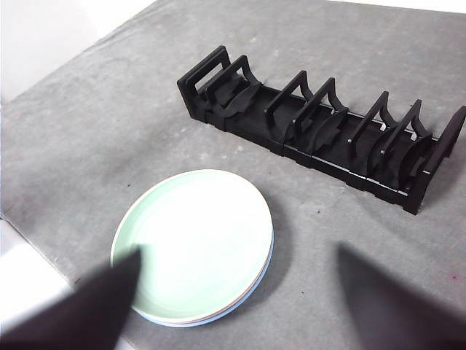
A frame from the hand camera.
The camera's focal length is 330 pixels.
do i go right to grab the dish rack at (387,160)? Yes
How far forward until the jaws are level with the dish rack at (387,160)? 26.7 centimetres
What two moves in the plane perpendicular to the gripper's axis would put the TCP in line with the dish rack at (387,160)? 17.7 centimetres to the right, then 5.4 centimetres down
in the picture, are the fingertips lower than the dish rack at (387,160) Yes
